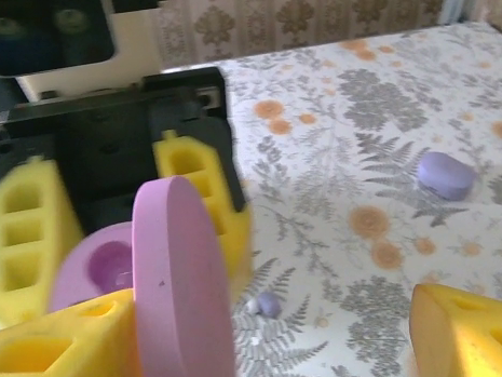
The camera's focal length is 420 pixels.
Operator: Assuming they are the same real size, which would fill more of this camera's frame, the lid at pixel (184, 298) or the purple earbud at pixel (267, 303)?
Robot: The lid.
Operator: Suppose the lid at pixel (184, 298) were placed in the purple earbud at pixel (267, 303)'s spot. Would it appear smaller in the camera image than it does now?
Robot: Yes.
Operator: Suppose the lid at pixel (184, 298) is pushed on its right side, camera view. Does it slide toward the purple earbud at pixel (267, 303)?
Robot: No.
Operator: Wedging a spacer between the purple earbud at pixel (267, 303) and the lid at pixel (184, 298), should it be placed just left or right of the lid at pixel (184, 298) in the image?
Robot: Right.
